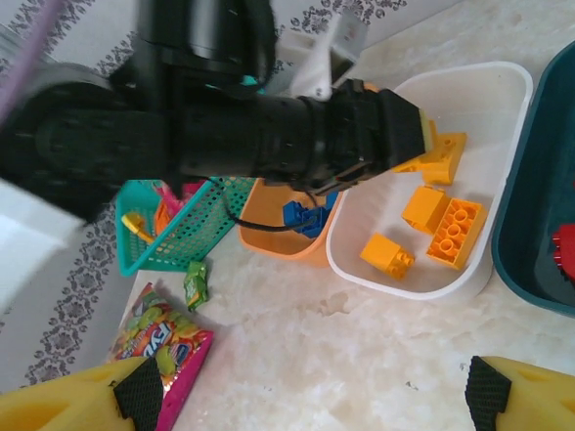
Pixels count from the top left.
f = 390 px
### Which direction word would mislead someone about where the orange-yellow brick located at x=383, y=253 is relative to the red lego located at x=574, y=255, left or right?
Right

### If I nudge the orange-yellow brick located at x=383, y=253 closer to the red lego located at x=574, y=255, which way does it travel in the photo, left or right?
Right

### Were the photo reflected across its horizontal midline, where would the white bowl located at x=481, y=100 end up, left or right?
Right

